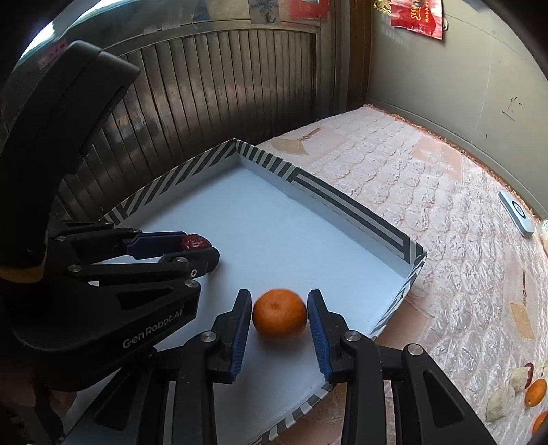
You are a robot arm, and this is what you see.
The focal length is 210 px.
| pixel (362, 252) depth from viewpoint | 15.8 cm |
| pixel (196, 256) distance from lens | 13.4 cm |
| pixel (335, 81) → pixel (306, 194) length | 52.1 cm |
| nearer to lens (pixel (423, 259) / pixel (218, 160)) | pixel (423, 259) |
